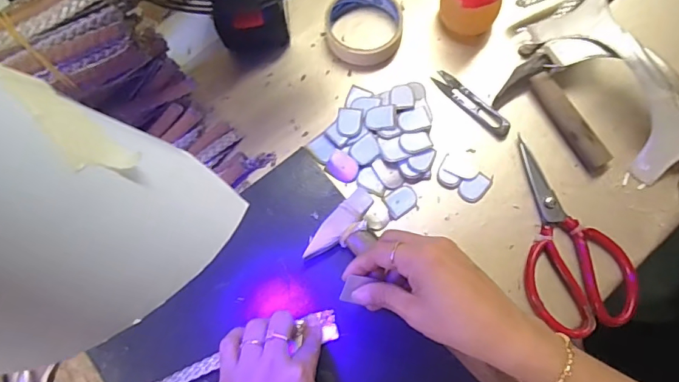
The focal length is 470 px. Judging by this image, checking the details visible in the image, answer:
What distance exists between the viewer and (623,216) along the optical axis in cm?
45.3

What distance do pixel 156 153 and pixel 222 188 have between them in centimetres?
3.6

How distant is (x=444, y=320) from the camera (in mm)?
314

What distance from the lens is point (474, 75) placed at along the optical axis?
0.51 meters

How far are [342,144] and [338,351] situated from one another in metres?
0.20

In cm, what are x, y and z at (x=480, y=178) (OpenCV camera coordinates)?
(14.4, -1.3, 47.0)

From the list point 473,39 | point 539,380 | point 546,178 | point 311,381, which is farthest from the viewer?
point 473,39

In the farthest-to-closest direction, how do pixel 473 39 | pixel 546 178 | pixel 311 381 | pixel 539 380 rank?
pixel 473 39, pixel 546 178, pixel 311 381, pixel 539 380

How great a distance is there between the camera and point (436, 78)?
19.93 inches

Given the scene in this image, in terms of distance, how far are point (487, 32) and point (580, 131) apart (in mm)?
153

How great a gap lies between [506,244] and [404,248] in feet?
0.54

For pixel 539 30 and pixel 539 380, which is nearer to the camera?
pixel 539 380

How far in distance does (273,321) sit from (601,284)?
304 mm

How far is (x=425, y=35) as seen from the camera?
52.4cm

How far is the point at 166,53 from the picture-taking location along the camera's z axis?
517 mm

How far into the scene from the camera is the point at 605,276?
431mm

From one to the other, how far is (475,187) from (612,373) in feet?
0.69

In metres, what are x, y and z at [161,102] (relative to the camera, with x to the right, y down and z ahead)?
(-0.182, -0.091, 0.487)

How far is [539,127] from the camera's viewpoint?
0.48m

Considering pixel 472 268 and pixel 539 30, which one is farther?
pixel 539 30

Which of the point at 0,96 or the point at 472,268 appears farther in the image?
the point at 472,268

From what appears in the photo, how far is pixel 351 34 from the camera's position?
0.53 m

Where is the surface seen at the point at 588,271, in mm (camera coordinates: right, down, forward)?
(236, 76, 435)
